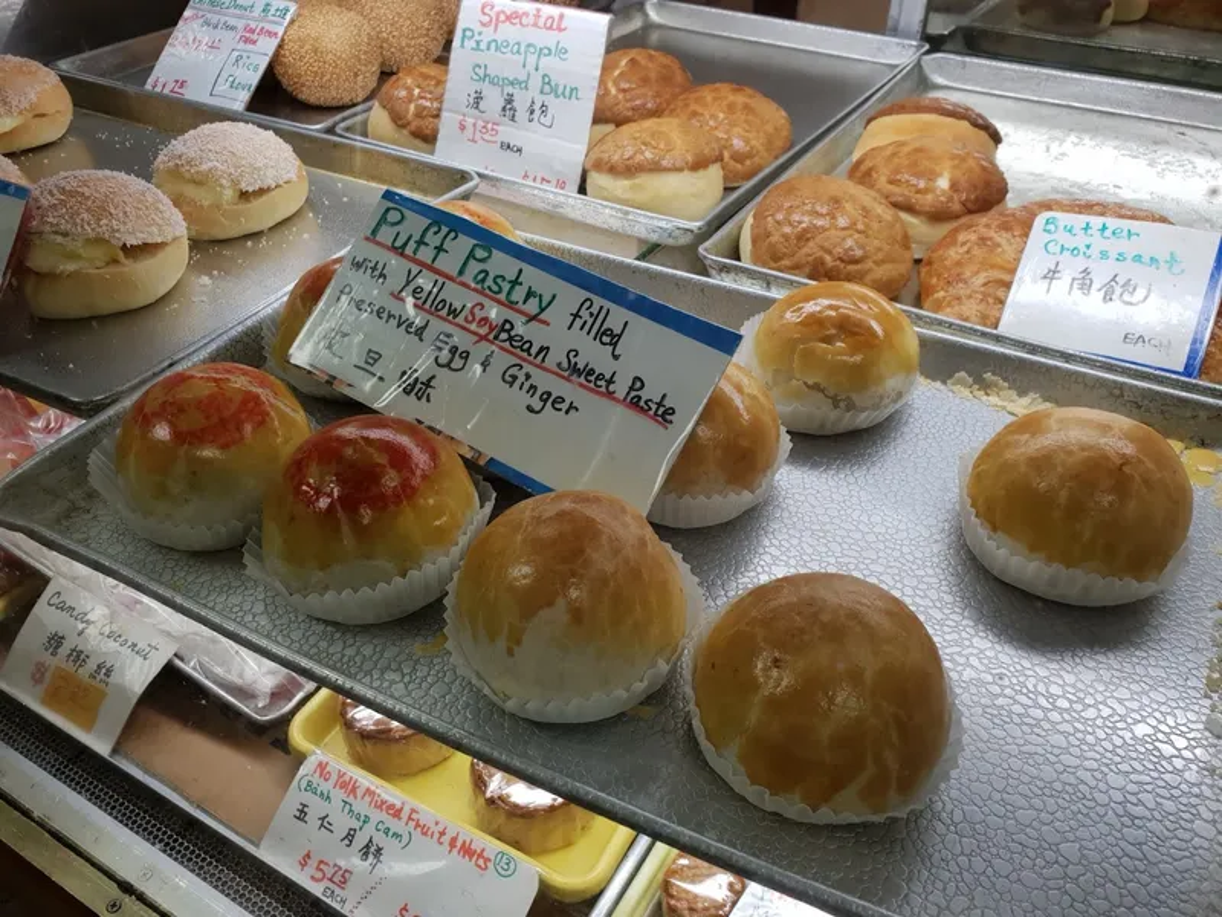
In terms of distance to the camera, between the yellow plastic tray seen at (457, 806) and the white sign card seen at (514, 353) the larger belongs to the yellow plastic tray.
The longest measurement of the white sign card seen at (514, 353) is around 12.7 cm.
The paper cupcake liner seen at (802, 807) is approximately 7.0 cm in width.
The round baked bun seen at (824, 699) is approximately 7.3 cm in width.
